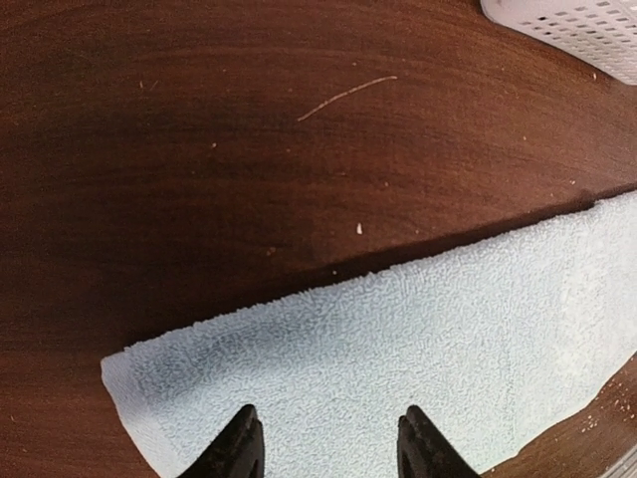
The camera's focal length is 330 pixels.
Along the camera's viewing axis, the spot at pixel 124,306 is 5 in out.
Between the spot at pixel 498,447 and the spot at pixel 40,157, the one lying at greater depth is the spot at pixel 498,447.
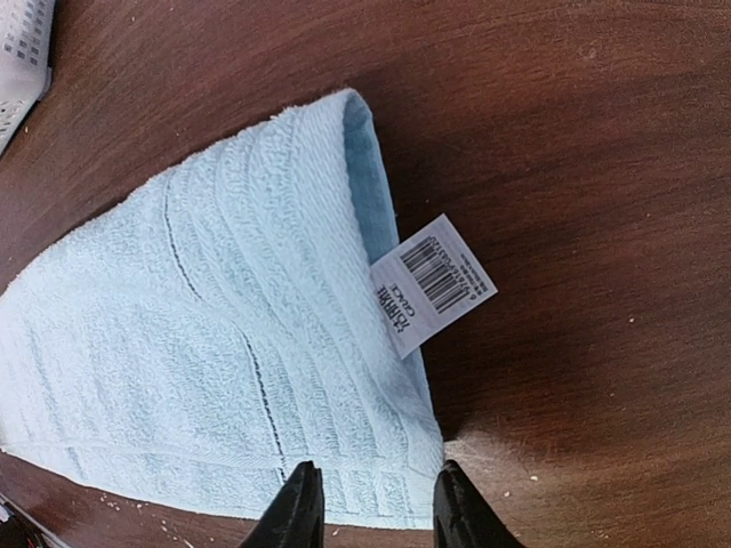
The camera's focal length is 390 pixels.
Along the camera's viewing axis, the spot at pixel 190,18 is 6 in out.
